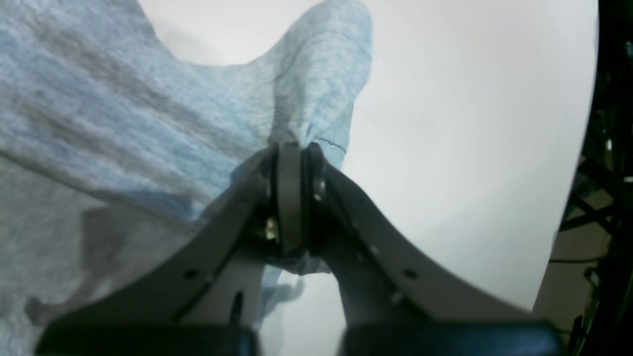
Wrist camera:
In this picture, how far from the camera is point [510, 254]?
about 330 mm
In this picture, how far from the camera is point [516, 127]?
about 314 mm
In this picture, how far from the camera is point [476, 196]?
about 301 mm
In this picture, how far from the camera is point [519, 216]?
about 330 mm
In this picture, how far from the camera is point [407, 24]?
about 240 mm
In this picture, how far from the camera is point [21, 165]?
about 123 mm
